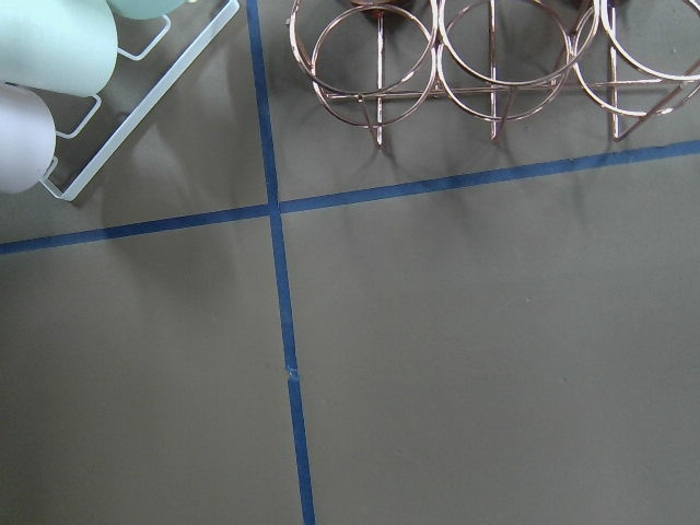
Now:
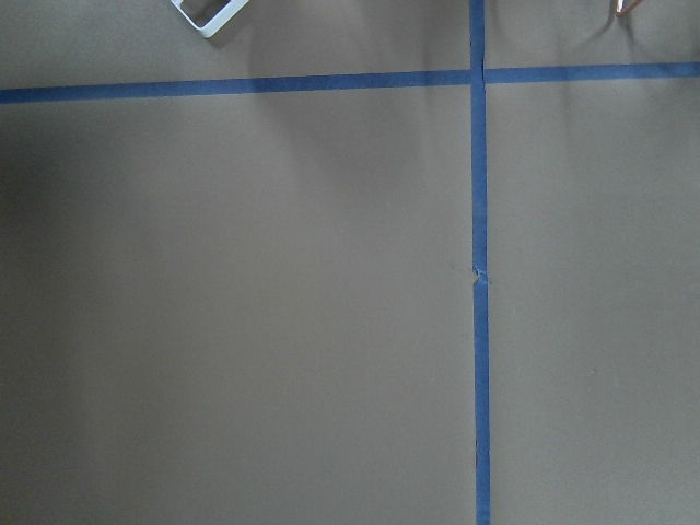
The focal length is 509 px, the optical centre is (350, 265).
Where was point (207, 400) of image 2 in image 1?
[83, 494]
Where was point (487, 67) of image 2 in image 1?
[280, 200]
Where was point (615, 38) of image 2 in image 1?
[381, 165]
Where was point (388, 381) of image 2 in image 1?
[225, 470]
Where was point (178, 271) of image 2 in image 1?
[57, 386]
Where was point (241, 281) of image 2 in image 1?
[104, 391]
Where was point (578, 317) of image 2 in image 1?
[378, 404]
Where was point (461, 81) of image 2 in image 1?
[261, 214]
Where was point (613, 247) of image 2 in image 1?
[400, 340]
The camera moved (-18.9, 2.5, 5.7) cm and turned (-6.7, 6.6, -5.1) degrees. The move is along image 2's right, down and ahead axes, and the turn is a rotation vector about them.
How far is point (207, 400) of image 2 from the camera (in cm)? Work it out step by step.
In image 1: (83, 494)
Lens distortion: small
With the camera's turn undone = (83, 494) rotated by (6.7, -6.6, 5.1) degrees = (-1, 412)
Parallax in x = -1 − 207 = -208 px
Pixels from centre = -1 − 350 = -351 px
Depth = (focal length × move right − pixels from centre × move ahead) ÷ parallax = (509 × (-18.9) − (-351) × 5.7) ÷ (-208) = (-9620.1 − (-2000.7)) ÷ (-208) = -7619.4 ÷ (-208) = 36.6 cm
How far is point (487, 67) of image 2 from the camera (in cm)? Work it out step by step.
In image 1: (280, 200)
Lens distortion: small
With the camera's turn undone = (280, 200) rotated by (6.7, -6.6, 5.1) degrees = (226, 127)
Parallax in x = 226 − 487 = -261 px
Pixels from centre = 226 − 350 = -124 px
Depth = (focal length × move right − pixels from centre × move ahead) ÷ parallax = (509 × (-18.9) − (-124) × 5.7) ÷ (-261) = (-9620.1 − (-706.8)) ÷ (-261) = -8913.3 ÷ (-261) = 34.2 cm
